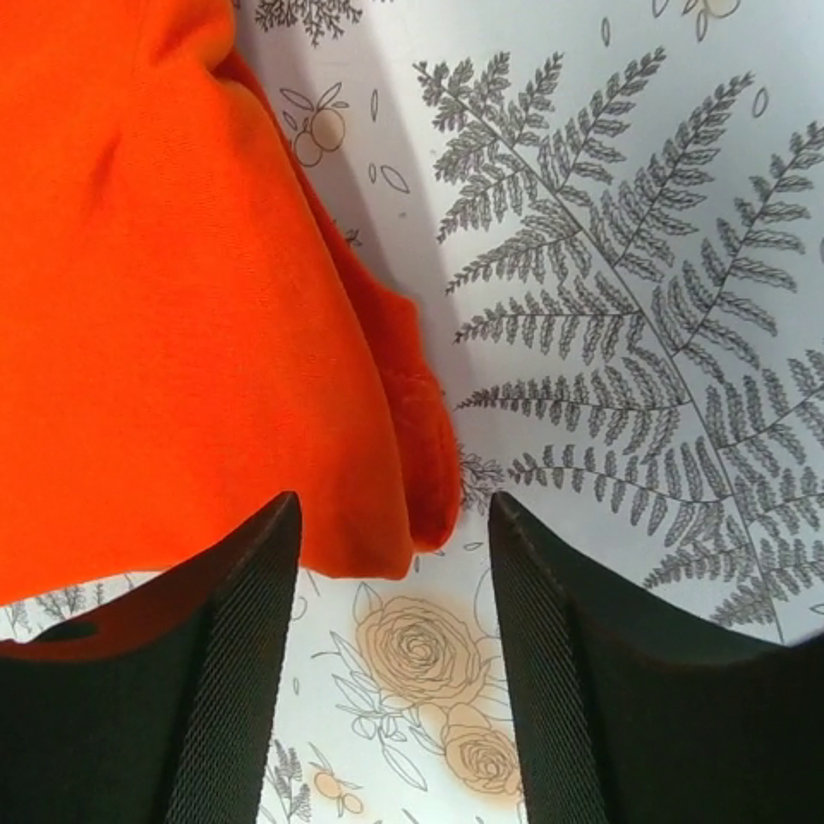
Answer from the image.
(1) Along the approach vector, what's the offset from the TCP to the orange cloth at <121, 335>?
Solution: approximately 2.1 inches
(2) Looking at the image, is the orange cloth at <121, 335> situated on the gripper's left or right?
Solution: left
